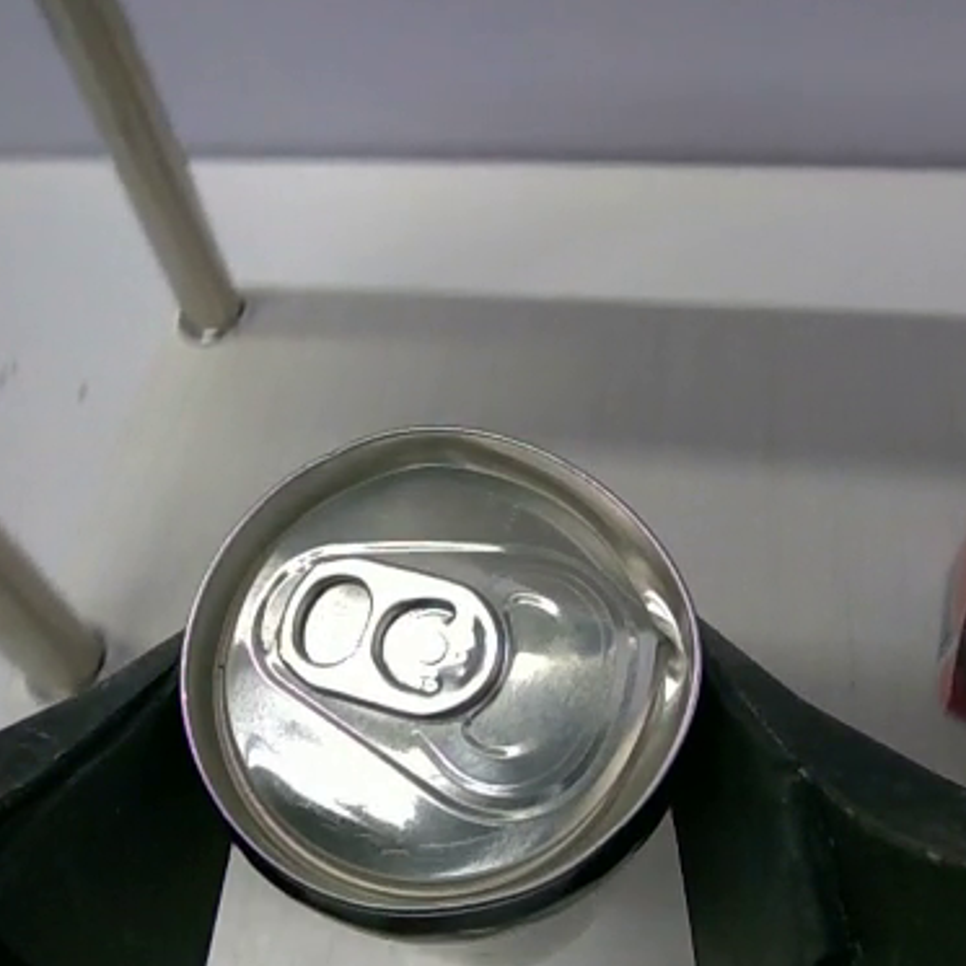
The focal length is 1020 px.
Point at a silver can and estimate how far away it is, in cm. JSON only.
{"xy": [446, 646], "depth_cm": 10.8}
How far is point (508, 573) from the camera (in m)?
0.11
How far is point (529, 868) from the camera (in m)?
0.10
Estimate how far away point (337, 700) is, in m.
0.11
